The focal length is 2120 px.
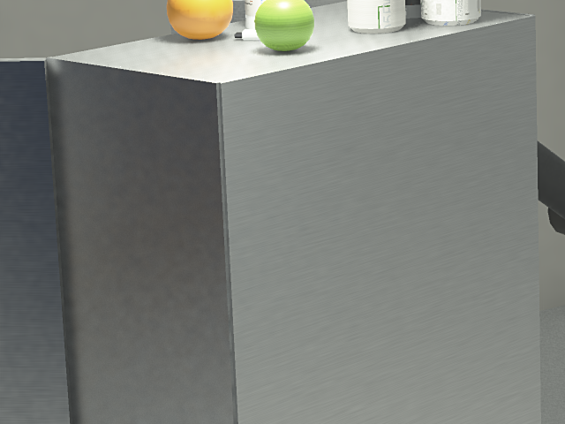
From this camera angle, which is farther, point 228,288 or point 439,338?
point 439,338

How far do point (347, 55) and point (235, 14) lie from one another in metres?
0.452

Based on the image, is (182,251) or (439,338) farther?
(439,338)

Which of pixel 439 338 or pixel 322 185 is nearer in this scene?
pixel 322 185

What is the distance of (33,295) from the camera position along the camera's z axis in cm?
231.9

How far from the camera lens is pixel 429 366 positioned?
7.735ft

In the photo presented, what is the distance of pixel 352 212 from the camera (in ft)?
7.327

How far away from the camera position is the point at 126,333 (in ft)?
7.405

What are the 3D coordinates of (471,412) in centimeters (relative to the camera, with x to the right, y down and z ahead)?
(21.7, 23.0, 242.2)

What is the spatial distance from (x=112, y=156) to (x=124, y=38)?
3443mm

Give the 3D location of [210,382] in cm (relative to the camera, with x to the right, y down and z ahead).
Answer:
(-7.4, 17.4, 217.2)

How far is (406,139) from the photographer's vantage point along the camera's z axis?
2.276m

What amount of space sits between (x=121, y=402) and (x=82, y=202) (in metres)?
0.220

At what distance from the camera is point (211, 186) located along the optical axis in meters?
2.110

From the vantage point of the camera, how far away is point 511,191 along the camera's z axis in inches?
95.07

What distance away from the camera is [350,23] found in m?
2.339

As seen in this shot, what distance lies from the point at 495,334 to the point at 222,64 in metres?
0.494

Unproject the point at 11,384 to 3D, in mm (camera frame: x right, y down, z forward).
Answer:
(-301, 192, 2349)

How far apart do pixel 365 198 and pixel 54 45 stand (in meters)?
3.374

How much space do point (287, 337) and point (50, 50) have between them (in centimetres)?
342.8

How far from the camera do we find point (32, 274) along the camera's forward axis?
7.589ft
